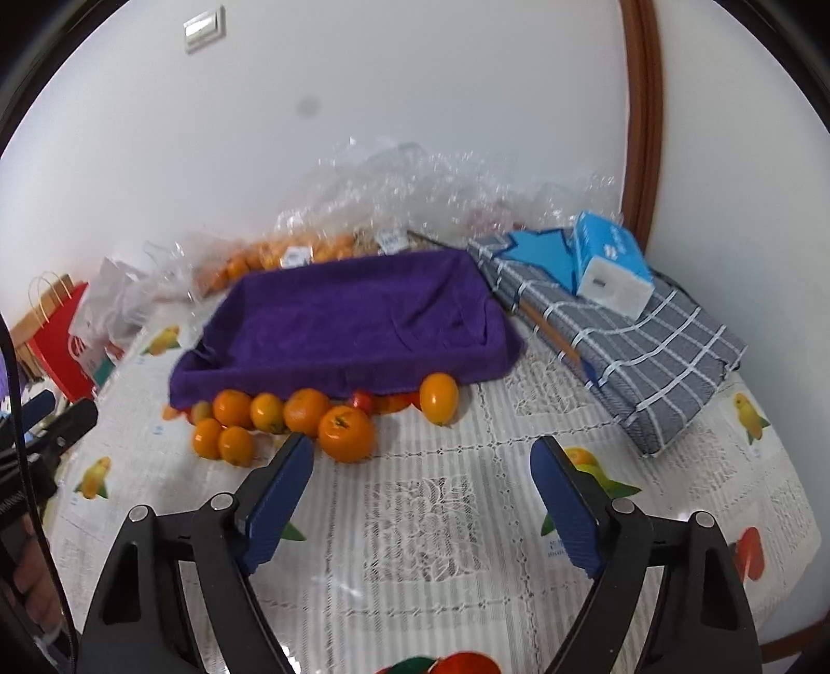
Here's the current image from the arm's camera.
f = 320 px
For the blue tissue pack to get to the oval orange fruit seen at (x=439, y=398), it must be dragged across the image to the left.
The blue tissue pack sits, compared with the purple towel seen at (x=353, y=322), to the right in the photo.
